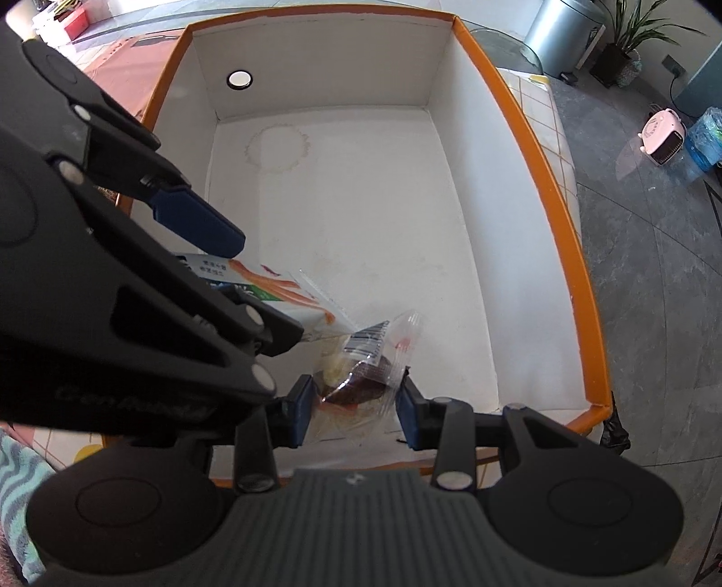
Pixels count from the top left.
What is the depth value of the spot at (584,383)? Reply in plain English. Looks like 13.0 centimetres.
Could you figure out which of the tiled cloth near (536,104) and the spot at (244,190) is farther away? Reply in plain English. The farther one is the tiled cloth near (536,104).
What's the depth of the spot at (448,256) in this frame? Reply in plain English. 25.2 centimetres, roughly.
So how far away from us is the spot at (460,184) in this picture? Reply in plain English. Its depth is about 25.6 centimetres.
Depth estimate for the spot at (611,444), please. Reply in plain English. It's roughly 37.0 centimetres from the lens.
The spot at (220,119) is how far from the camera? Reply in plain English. It's about 27.3 centimetres away.
